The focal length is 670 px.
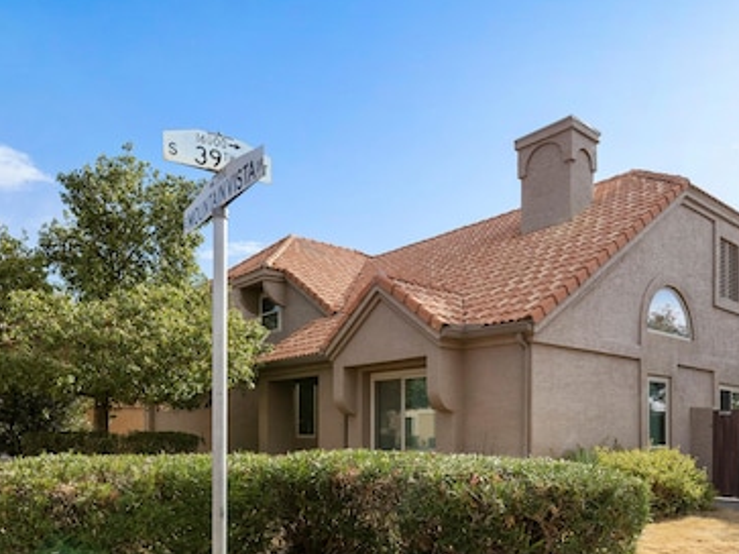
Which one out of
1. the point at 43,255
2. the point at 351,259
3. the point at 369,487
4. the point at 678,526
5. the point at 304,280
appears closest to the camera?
the point at 369,487

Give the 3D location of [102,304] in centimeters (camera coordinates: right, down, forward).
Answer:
(-547, 60, 1413)

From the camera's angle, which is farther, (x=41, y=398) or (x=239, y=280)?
(x=41, y=398)

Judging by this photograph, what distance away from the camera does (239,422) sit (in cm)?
1914

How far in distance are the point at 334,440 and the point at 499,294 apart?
5.07 m

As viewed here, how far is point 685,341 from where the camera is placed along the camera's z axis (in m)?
14.8

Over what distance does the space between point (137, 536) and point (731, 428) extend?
43.1ft

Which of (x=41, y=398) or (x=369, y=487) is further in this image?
(x=41, y=398)

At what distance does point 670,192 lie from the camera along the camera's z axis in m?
14.9

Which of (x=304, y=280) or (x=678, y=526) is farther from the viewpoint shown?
(x=304, y=280)

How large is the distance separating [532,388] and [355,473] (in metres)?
5.61

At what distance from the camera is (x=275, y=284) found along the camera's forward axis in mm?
19536

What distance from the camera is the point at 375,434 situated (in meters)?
14.0

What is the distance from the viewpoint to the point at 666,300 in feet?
48.0

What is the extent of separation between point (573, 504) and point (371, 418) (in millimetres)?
9262

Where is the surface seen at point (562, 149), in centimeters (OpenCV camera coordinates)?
(447, -290, 1549)

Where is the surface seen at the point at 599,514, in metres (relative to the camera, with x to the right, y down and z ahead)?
(1.83, 1.89, 5.15)

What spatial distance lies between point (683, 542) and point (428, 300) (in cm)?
590

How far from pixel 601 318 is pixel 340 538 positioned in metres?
7.94

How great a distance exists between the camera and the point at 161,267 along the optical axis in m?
16.6

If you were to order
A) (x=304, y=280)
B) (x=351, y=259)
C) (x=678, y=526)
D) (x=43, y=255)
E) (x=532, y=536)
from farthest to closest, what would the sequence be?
(x=351, y=259)
(x=304, y=280)
(x=43, y=255)
(x=678, y=526)
(x=532, y=536)

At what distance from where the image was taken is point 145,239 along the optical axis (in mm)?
16455

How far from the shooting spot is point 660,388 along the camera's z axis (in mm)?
14269
